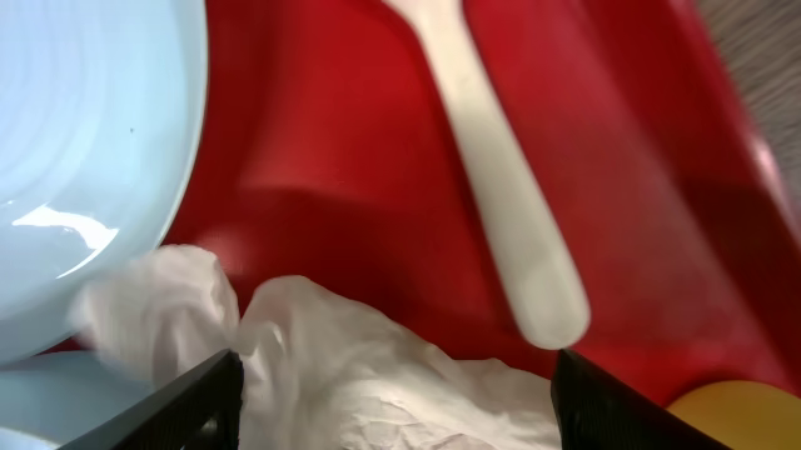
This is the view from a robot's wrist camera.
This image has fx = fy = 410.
Question: Which way, rightward or leftward in the camera's view, must the smooth white spoon at (541, 280) be slid to knock into the white tissue at (354, 386)?
Answer: leftward

Question: Were the wrist camera rolled upside down about its lens axis, would the white tissue at (354, 386) show up to the right or left of the smooth white spoon at (541, 280)?
Answer: right

